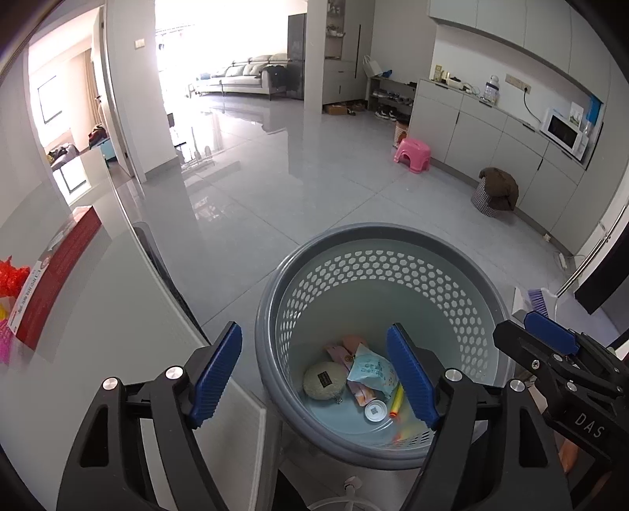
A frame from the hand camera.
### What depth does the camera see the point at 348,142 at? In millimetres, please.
That's 2240mm.

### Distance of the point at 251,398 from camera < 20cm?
yes

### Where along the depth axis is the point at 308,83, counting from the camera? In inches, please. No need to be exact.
The camera is 109in from the point at 308,83.

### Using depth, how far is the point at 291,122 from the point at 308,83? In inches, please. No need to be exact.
34in

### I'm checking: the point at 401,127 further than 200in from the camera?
no

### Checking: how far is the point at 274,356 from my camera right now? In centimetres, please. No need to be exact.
17cm from the camera.

